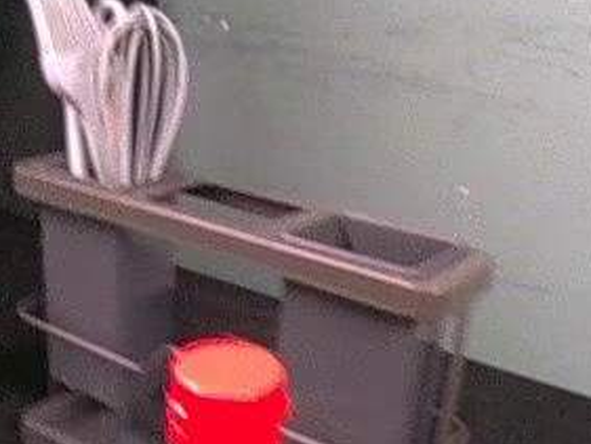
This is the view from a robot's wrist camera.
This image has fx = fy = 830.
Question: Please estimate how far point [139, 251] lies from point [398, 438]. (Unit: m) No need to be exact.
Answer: approximately 0.16 meters

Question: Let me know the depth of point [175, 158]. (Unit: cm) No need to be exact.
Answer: approximately 108 centimeters

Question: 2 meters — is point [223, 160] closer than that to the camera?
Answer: yes

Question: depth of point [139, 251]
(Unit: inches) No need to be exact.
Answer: approximately 16 inches

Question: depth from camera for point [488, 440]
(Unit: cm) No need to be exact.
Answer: approximately 51 centimeters

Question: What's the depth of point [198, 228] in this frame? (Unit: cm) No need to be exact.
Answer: approximately 35 centimeters

